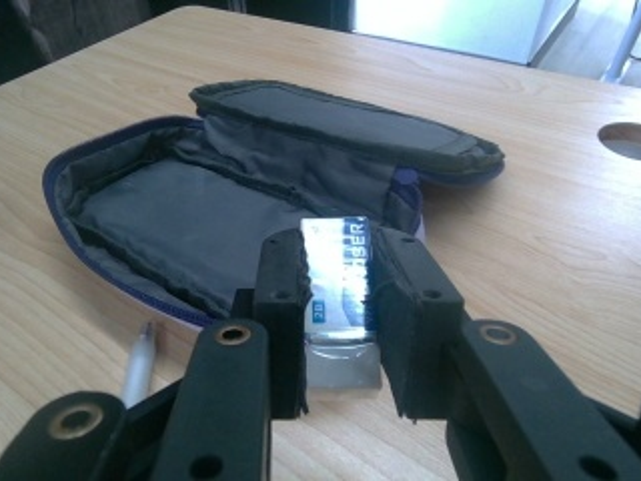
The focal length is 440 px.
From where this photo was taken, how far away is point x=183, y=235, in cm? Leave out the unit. 25.6
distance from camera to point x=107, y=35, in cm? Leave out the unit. 126.3
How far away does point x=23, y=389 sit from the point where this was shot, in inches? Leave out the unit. 7.9
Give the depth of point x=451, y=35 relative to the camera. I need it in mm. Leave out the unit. 1735
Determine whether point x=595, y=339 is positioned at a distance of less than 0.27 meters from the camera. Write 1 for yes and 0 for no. 1
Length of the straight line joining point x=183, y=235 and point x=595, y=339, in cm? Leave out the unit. 22.1
